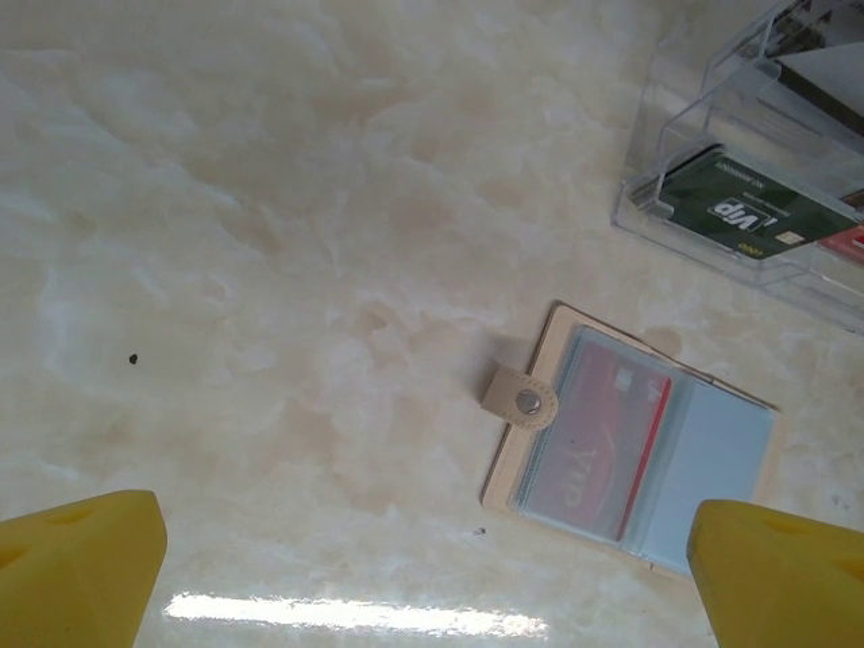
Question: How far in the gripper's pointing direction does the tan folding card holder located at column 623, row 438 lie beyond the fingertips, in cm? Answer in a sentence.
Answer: Projected onto the approach axis, the distance from the fingertips to the tan folding card holder comes to 14.2 cm.

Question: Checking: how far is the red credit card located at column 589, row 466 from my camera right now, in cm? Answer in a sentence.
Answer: The depth of the red credit card located at column 589, row 466 is 25.6 cm.

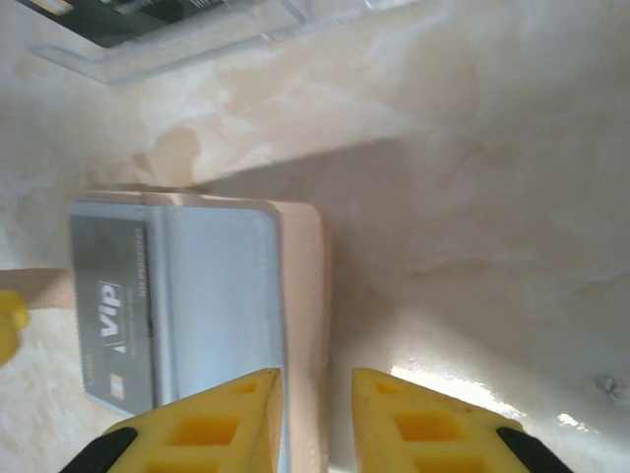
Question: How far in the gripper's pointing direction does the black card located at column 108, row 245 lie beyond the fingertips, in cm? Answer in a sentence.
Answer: Projected onto the approach axis, the distance from the fingertips to the black card located at column 108, row 245 comes to 7.2 cm.

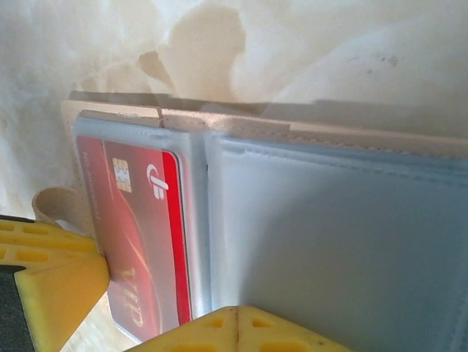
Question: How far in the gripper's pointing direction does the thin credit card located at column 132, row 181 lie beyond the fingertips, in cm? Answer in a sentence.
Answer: Projected onto the approach axis, the distance from the fingertips to the thin credit card located at column 132, row 181 comes to 2.9 cm.

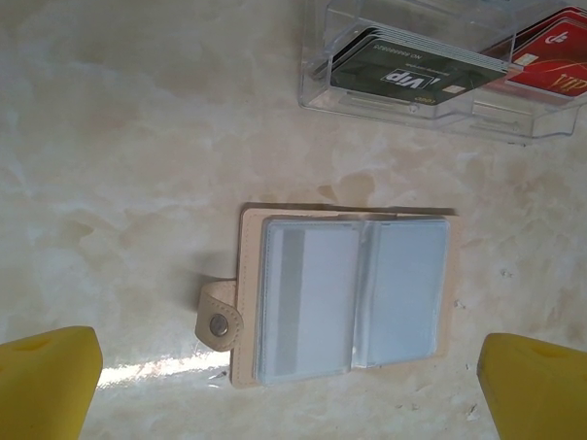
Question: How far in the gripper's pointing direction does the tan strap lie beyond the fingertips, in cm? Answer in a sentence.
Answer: Projected onto the approach axis, the distance from the fingertips to the tan strap comes to 6.9 cm.

